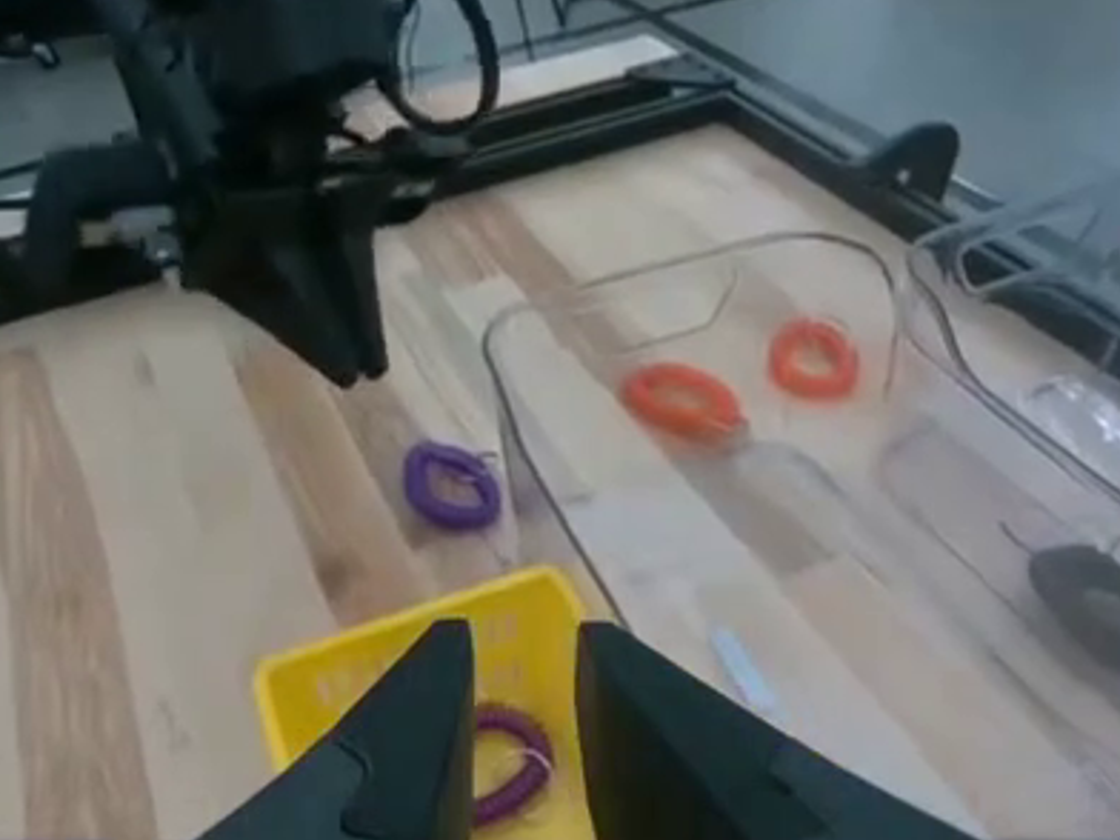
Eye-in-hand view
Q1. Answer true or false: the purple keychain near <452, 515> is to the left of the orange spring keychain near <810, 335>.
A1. True

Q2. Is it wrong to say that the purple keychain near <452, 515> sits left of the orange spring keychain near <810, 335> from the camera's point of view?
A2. No

